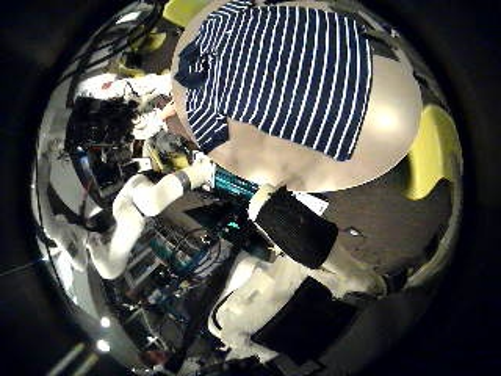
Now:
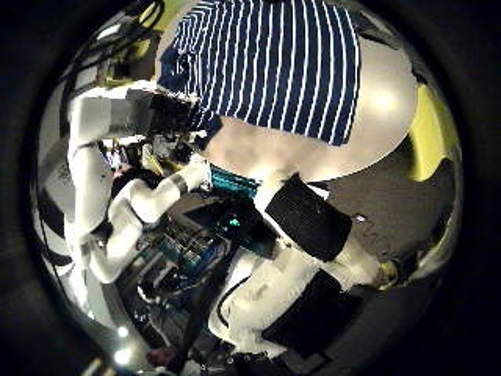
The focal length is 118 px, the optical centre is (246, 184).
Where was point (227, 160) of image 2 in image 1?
[235, 163]
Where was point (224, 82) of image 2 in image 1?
[242, 88]
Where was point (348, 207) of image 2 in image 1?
[346, 219]
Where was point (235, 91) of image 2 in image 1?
[252, 99]
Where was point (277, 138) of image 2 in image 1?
[286, 148]
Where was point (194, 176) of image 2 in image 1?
[198, 175]
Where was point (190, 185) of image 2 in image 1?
[192, 184]
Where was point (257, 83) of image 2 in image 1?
[274, 95]
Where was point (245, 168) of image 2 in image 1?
[251, 173]
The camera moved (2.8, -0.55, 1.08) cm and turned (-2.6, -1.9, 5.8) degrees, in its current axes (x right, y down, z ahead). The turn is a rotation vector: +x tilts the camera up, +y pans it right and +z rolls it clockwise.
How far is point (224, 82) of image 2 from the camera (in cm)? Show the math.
In image 1: (242, 88)
Lens distortion: too large to triangulate
Depth by eye ≈ 24.4 cm
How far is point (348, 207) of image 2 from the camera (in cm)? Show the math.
In image 1: (346, 219)
Lens distortion: too large to triangulate
Depth by eye ≈ 95.4 cm
